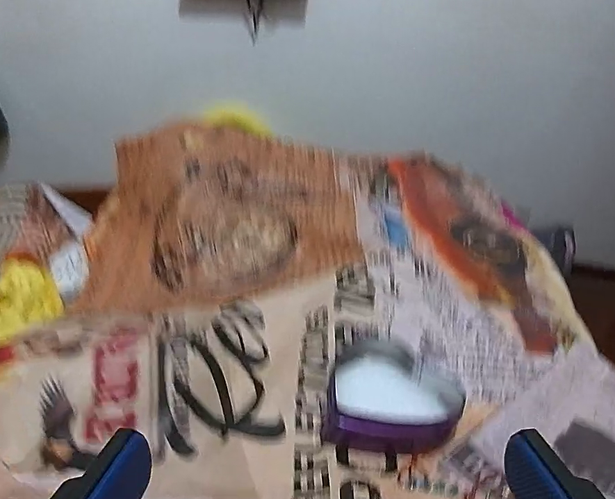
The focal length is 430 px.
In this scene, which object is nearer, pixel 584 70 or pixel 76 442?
pixel 76 442

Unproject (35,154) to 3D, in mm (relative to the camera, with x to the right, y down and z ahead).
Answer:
(-1036, -401, 1367)

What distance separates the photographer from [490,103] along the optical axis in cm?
144.4

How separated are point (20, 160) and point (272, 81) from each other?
100.9 centimetres

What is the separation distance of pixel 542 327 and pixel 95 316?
53.3 centimetres

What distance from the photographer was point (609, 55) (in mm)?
1318

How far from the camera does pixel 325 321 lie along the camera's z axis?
0.374 meters

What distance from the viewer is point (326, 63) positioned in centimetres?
135.2

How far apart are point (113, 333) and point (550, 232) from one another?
166.4 centimetres

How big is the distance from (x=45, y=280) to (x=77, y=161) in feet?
3.464

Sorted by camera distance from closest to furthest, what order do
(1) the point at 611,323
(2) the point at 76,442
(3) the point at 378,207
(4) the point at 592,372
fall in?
(2) the point at 76,442 → (4) the point at 592,372 → (3) the point at 378,207 → (1) the point at 611,323

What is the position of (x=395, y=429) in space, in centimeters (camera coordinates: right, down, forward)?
(5.5, 11.1, 24.4)

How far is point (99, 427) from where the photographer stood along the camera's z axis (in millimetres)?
247

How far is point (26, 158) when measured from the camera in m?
1.369

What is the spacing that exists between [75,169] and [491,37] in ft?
5.228

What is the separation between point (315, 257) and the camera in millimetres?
581

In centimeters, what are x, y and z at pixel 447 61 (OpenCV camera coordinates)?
(48.4, -68.7, 136.2)

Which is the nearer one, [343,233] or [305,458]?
[305,458]

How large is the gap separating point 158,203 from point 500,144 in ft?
4.529

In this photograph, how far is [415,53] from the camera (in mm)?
1347

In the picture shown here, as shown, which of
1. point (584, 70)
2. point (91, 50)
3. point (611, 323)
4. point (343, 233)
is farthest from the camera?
point (611, 323)

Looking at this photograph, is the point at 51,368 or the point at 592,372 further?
the point at 592,372

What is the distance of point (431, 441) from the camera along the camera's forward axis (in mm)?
253
